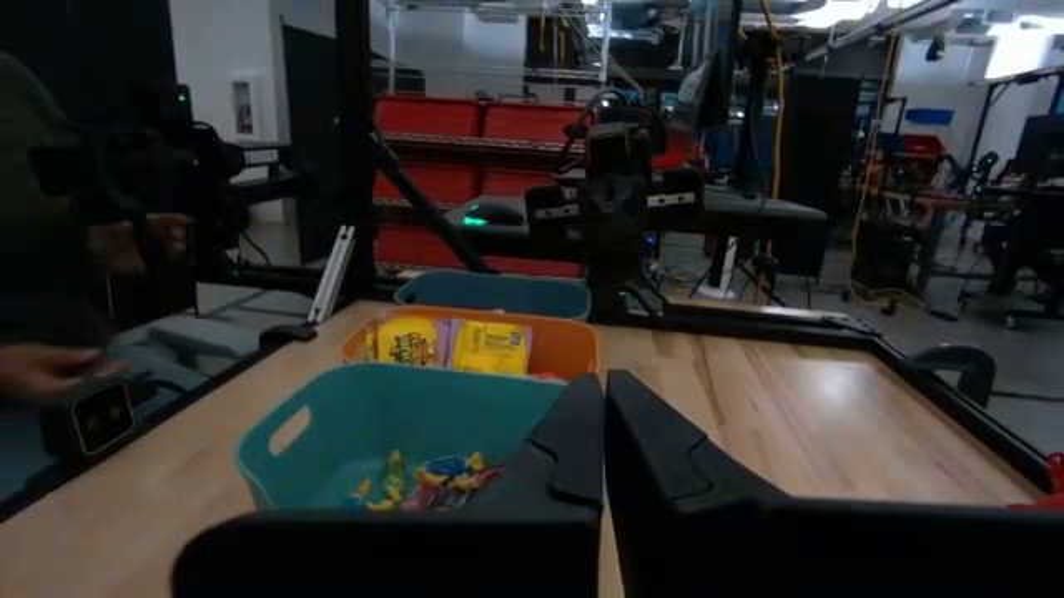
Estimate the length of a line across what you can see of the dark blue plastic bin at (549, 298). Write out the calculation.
True span ≈ 21.4 cm
Edge pixels: (404, 284), (589, 301)
Span in pixels = √((589 − 404)² + (301 − 284)²) = 186 px
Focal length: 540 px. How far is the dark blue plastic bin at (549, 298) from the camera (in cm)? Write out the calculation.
Distance = focal length × true span / span in pixels = 540 × 21.4 / 186 = 62.1 cm
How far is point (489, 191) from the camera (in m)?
2.762
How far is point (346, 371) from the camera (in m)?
0.385
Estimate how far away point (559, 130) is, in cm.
267.5
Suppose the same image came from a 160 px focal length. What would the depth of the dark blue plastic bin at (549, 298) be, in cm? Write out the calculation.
Distance = focal length × true span / span in pixels = 160 × 21.4 / 186 = 18.4 cm
